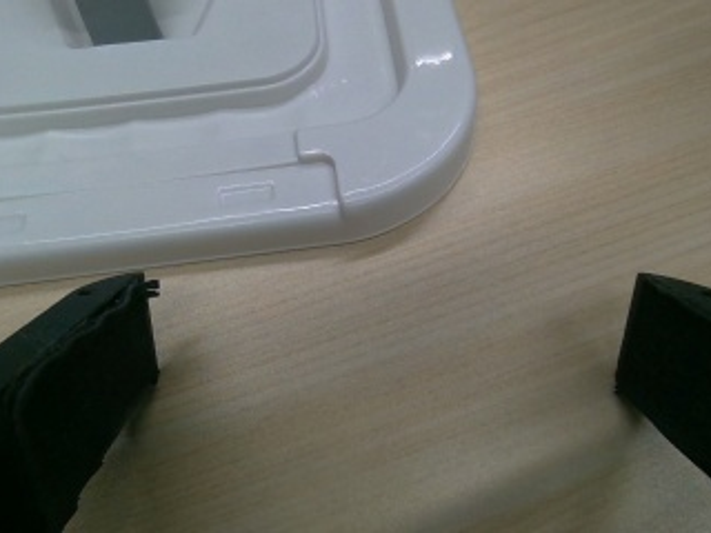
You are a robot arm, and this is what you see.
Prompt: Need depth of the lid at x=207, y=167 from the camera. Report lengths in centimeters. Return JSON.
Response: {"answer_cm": 11}

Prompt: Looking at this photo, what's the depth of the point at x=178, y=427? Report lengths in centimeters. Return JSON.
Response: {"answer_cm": 9}

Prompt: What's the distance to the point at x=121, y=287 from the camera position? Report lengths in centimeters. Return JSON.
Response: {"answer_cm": 8}

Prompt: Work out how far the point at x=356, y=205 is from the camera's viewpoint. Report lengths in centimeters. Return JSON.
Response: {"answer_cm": 10}

